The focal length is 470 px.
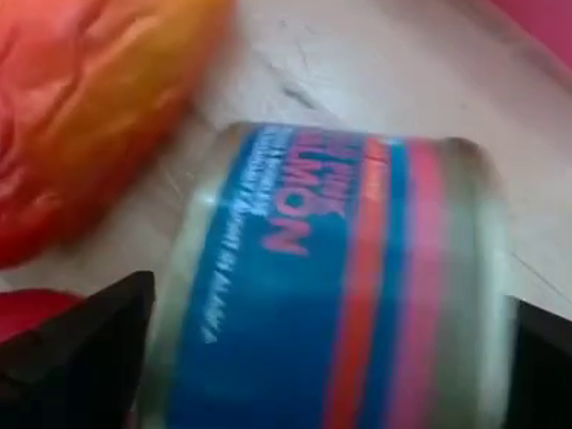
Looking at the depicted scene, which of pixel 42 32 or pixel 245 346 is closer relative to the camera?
pixel 245 346

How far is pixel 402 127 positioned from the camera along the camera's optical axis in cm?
14.5

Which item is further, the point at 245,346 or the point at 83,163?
the point at 83,163

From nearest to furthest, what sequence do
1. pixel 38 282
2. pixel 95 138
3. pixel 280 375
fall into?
pixel 280 375 < pixel 95 138 < pixel 38 282

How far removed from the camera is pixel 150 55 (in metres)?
0.102

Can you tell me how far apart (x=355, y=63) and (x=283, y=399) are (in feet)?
0.366

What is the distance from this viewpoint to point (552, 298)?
144 mm

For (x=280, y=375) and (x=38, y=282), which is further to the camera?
(x=38, y=282)

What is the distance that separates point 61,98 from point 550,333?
9.8 cm

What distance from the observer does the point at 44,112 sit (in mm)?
92

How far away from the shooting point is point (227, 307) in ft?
0.207

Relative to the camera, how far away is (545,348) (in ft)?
0.247

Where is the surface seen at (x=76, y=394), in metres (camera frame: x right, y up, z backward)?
(-0.031, -0.027, -0.069)

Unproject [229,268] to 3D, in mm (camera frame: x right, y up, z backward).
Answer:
(-8, -7, -65)

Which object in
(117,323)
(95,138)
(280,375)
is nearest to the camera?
(280,375)

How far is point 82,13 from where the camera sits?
9.2 centimetres

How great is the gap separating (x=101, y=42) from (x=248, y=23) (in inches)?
2.43

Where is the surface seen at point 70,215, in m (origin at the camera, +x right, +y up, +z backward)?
(-0.053, 0.000, -0.113)

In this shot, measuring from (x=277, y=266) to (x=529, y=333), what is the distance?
0.044 m

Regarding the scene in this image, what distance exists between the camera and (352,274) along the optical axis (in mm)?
64

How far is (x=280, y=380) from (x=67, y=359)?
30 mm

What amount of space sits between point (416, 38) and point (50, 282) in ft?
0.442

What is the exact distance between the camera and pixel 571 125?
5.78 inches
